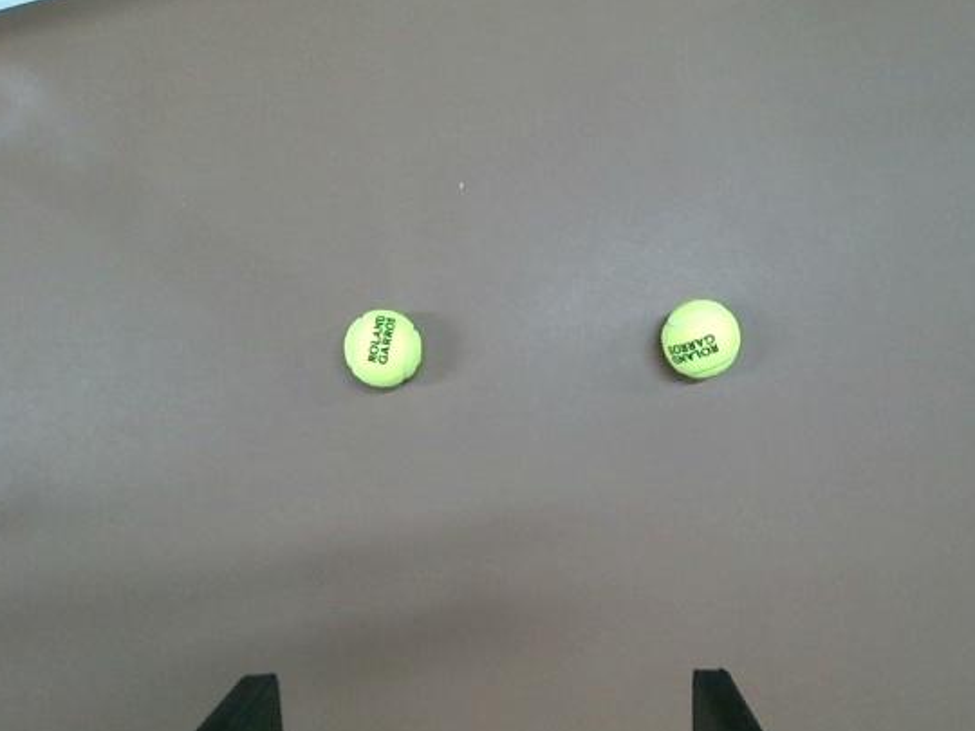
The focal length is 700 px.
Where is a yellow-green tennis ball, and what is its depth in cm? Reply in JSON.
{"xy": [381, 340], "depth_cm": 60.1}
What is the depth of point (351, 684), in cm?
67.8
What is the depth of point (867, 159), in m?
0.64
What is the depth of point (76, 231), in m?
0.66
